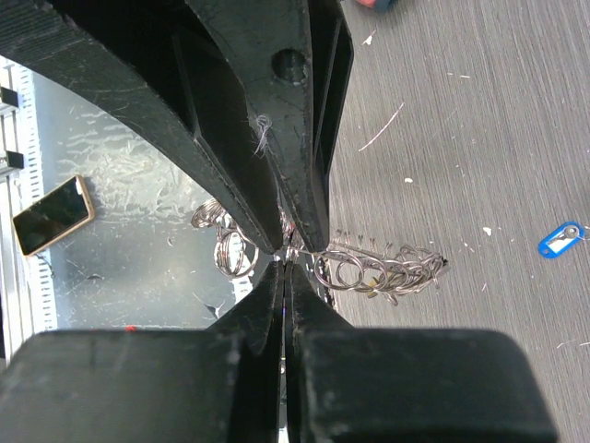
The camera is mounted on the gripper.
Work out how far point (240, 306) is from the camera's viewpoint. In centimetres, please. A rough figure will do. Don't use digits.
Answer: ten centimetres
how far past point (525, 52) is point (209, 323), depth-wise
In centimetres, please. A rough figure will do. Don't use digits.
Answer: ten centimetres
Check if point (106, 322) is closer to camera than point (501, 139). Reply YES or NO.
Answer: NO
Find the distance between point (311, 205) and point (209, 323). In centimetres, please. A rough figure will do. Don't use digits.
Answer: forty-four centimetres
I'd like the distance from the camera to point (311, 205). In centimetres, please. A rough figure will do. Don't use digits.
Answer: twelve centimetres
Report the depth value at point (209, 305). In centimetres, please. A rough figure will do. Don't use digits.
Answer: fifty-one centimetres
